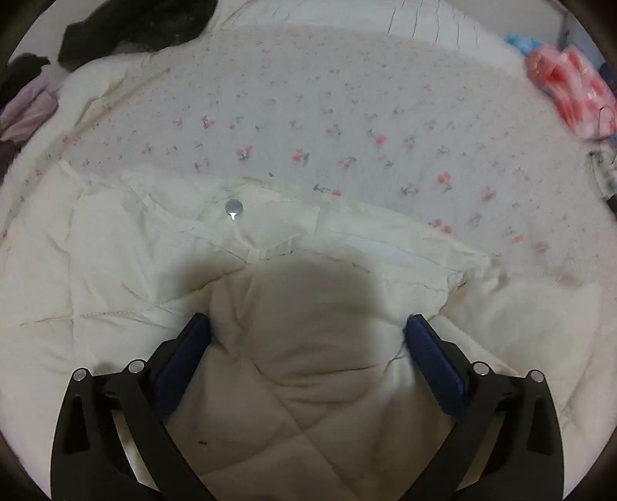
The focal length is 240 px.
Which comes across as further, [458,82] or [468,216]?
[458,82]

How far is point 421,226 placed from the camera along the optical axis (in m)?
0.119

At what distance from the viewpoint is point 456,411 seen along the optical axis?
0.058 meters

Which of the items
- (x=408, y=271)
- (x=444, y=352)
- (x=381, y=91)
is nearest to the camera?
(x=444, y=352)

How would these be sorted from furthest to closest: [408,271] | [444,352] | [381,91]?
[381,91], [408,271], [444,352]

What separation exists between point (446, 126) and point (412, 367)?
0.584 ft

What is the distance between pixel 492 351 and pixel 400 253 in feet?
0.254

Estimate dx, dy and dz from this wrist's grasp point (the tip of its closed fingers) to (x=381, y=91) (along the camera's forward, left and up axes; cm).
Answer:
(4.7, -6.5, 18.2)

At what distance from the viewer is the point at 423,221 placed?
12.1cm

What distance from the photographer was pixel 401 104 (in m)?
0.166

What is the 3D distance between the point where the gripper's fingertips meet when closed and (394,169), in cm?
10.2

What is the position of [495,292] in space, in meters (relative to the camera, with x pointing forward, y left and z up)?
(0.101, -0.103, -0.023)

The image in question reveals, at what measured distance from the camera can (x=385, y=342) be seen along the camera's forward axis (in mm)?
104

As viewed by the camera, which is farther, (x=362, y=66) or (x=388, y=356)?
(x=362, y=66)

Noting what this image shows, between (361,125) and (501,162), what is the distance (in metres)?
0.119

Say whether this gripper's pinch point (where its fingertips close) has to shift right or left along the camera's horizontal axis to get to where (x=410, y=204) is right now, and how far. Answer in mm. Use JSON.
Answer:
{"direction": "right", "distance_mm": 57}

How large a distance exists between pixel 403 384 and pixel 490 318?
58 millimetres

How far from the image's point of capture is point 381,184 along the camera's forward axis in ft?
0.435

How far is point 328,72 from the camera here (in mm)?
196

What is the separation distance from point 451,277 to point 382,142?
0.100m

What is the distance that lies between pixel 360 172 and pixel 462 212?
0.068 m

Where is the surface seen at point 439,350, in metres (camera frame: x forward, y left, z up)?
(0.081, -0.054, -0.041)

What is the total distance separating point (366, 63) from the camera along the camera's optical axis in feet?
0.670

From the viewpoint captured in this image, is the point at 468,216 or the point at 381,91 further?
the point at 381,91

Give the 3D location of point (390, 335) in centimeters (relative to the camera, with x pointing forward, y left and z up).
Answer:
(10.5, -3.9, -4.1)

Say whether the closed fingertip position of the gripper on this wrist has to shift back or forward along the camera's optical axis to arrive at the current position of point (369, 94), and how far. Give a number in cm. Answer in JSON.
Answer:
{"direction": "forward", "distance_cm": 4.5}

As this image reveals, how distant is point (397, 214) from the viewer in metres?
0.122
